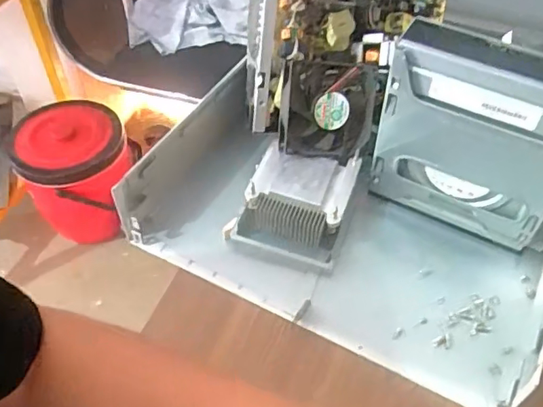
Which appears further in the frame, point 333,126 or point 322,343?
point 333,126

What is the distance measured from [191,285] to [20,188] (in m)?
0.912

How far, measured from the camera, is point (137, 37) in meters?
1.014

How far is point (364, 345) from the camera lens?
0.411 meters

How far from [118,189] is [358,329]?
8.71 inches

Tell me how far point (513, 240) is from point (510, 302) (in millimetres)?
53

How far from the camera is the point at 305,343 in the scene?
1.352 feet

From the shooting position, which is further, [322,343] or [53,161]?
[53,161]

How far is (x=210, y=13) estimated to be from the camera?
105.5 centimetres

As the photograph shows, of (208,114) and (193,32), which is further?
(193,32)

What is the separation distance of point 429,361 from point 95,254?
1.041m

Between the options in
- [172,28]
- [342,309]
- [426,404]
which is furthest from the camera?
[172,28]

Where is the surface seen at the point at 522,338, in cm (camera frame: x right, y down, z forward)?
(19.4, 10.4, 41.1)

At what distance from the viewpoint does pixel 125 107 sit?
57.55 inches

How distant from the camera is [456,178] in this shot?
44.2cm

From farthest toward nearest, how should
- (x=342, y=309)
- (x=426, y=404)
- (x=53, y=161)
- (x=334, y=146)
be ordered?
1. (x=53, y=161)
2. (x=334, y=146)
3. (x=342, y=309)
4. (x=426, y=404)

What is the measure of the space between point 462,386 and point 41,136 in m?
1.059

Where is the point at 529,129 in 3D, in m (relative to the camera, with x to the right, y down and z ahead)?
(0.182, -0.052, 0.377)

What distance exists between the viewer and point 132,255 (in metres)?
1.307

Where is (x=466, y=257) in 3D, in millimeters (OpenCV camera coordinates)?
(168, 46, 460)

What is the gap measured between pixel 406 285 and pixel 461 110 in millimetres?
148

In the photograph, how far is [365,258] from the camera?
466mm

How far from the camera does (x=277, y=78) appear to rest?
1.573ft
